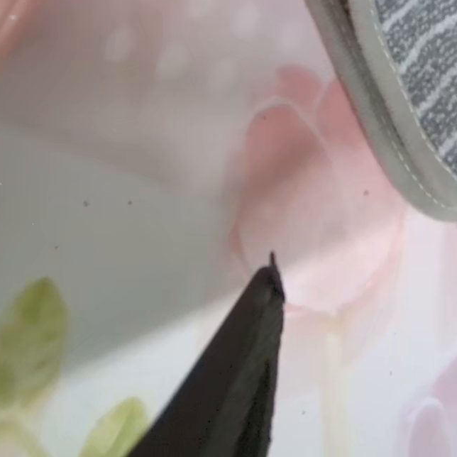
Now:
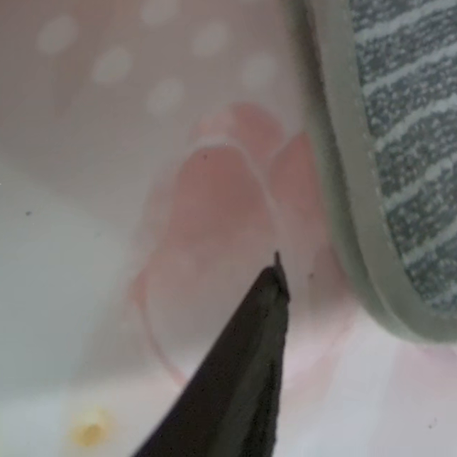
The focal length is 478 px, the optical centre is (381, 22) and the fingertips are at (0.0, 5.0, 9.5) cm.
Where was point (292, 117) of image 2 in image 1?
[325, 67]
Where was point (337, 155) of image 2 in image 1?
[373, 85]
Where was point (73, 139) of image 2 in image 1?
[152, 130]
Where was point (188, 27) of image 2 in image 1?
[226, 13]
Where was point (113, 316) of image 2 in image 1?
[218, 269]
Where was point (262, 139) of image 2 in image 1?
[306, 91]
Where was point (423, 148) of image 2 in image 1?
[434, 63]
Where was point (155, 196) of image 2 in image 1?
[231, 161]
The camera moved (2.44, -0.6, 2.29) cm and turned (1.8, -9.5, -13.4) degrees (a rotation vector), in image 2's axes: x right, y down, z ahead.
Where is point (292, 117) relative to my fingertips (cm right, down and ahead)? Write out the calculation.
Match in image 1: (325, 67)
Lens distortion: small
Corrected for the turn = (325, 67) rotated by (-1.8, 9.5, 13.4) degrees = (393, 77)
Shift in x = 393 − 292 = 101 px
Pixels from centre = 393 − 381 = 12 px
Depth = (focal length × move right − pixels from centre × move ahead) ÷ shift = (478 × 2.44 − 12 × 2.29) ÷ 101 = (1166.32 − 27.48) ÷ 101 = 1138.84 ÷ 101 = 11.3 cm
Right of the camera = (x − centre x) × depth ÷ focal length = (292 − 381) × 11.3 ÷ 478 = -2.1 cm
Down from the camera = (y − centre y) × depth ÷ focal length = (117 − 22) × 11.3 ÷ 478 = 2.2 cm
Offset = (right, down, depth) − fingertips = (-2.1, 2.2, 11.3) − (0.0, 5.0, 9.5) = (-2.1, -2.8, 1.8) cm
Would closing now pinch that exact spot? no
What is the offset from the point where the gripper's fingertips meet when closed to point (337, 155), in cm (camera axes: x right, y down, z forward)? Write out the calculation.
Match in image 1: (373, 85)
Lens distortion: small
Corrected for the turn = (373, 85) rotated by (-1.8, 9.5, 13.4) degrees = (436, 107)
Shift in x = 436 − 337 = 99 px
Pixels from centre = 436 − 381 = 55 px
Depth = (focal length × move right − pixels from centre × move ahead) ÷ shift = (478 × 2.44 − 55 × 2.29) ÷ 99 = (1166.32 − 125.95) ÷ 99 = 1040.37 ÷ 99 = 10.5 cm
Right of the camera ≈ -1.0 cm
Down from the camera ≈ 2.7 cm
Offset = (right, down, depth) − fingertips = (-1.0, 2.7, 10.5) − (0.0, 5.0, 9.5) = (-1.0, -2.3, 1.0) cm
Would closing now pinch that exact spot? no
